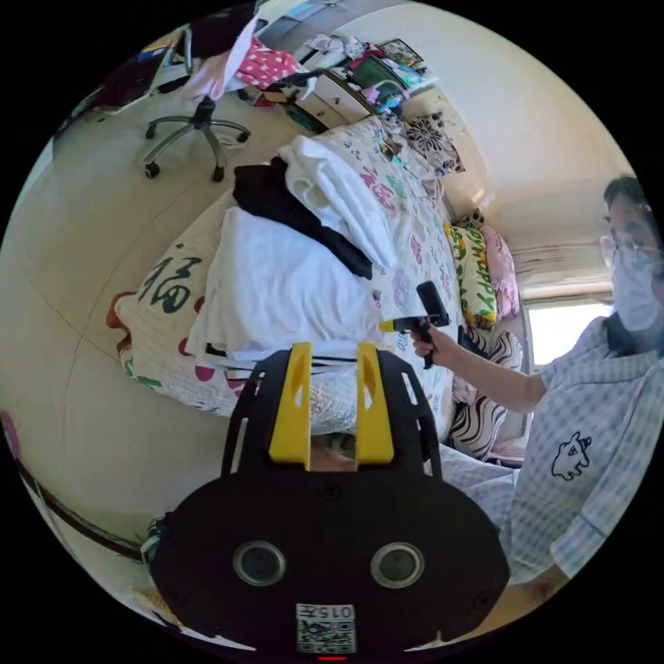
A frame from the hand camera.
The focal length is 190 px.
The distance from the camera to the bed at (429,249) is 79.0 cm.
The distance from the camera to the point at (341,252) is 31.3 cm.
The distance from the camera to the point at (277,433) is 6.7 cm.
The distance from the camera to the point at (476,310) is 107.5 cm.
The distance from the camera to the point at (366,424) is 7.1 cm.
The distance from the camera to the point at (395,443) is 6.4 cm.
